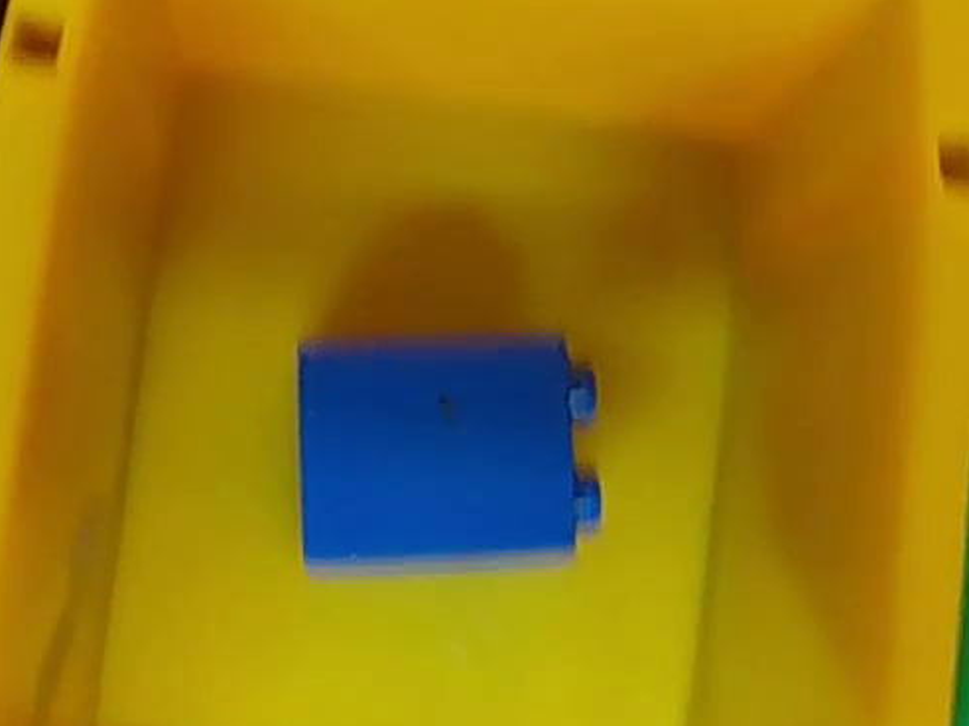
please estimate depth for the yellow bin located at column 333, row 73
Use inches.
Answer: 8.7
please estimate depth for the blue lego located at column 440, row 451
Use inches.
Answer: 7.1
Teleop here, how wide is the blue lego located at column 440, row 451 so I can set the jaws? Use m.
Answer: 0.038
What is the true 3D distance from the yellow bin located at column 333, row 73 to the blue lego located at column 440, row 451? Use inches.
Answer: 2.7
